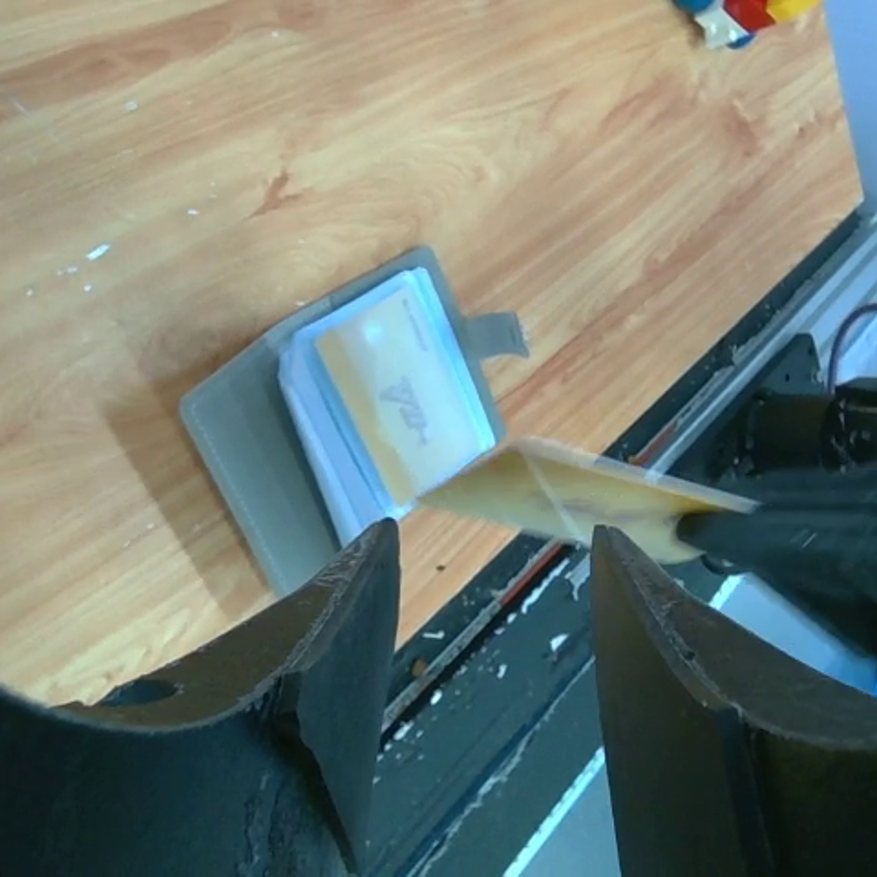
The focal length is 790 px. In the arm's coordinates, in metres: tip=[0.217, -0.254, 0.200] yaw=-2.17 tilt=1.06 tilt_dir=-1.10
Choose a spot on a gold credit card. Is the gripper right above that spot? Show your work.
Gold credit card: pixel (543, 488)
Where the gripper would land: (160, 483)
Gap right in the image ≈ 0.029 m
Gap up in the image ≈ 0.008 m
Image right, in the arm's axes = (cos(yaw), sin(yaw)) = (cos(-2.17), sin(-2.17)) = (-0.564, -0.826)
Image up, in the arm's axes = (-sin(yaw), cos(yaw)) = (0.826, -0.564)
Move = gap right * image right + gap up * image up = 0.029 * (-0.564, -0.826) + 0.008 * (0.826, -0.564) = (-0.010, -0.028) m
Target = tip + move = (0.217, -0.254) + (-0.010, -0.028) = (0.207, -0.282) m
Length of the move = sqrt((-0.010)^2 + (-0.028)^2) = 0.030 m
Lined up (within 0.02 m)? 0.030 >= 0.02, so no
